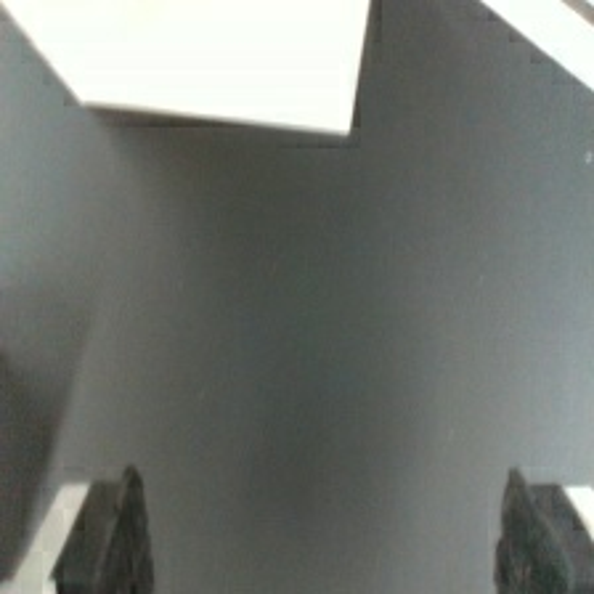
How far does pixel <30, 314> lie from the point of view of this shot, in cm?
15.9 centimeters
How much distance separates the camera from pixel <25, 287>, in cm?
16.0 centimeters
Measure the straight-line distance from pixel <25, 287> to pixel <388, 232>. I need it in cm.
13.8 centimeters
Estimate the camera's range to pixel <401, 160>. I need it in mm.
158 millimeters
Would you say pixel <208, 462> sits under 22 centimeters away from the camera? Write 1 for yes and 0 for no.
1
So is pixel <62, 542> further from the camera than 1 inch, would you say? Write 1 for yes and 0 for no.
1
